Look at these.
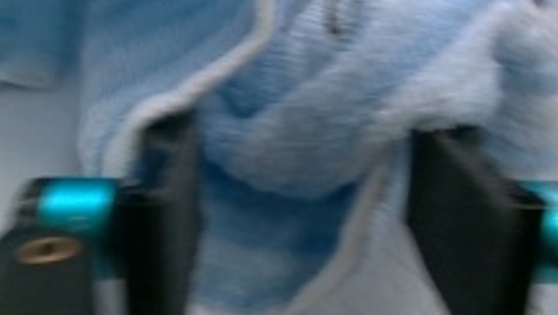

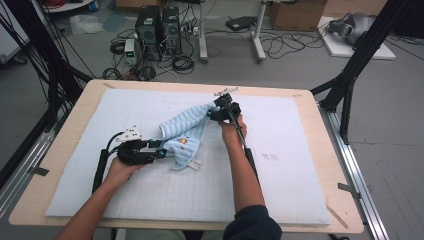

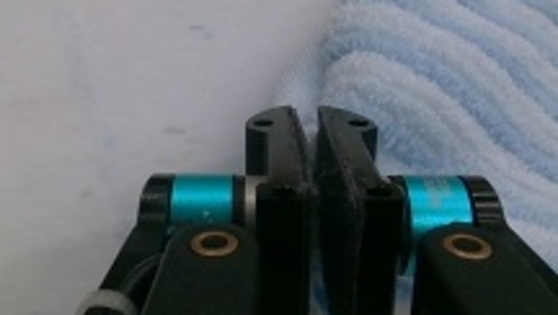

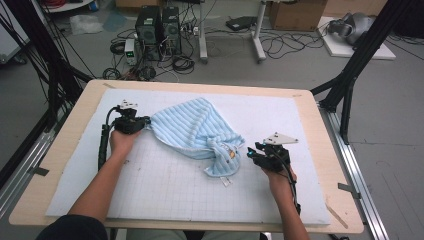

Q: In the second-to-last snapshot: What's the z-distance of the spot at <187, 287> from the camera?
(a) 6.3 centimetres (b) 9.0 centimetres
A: (a) 6.3 centimetres
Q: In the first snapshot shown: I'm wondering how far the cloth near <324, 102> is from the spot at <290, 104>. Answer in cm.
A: 0.6 centimetres
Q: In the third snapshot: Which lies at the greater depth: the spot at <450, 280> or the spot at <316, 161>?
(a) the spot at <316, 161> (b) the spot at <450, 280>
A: (a) the spot at <316, 161>
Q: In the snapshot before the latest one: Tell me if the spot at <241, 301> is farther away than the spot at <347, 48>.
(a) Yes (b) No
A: (b) No
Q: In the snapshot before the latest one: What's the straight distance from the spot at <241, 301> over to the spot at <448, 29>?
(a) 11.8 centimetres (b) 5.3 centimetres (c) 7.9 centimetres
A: (a) 11.8 centimetres
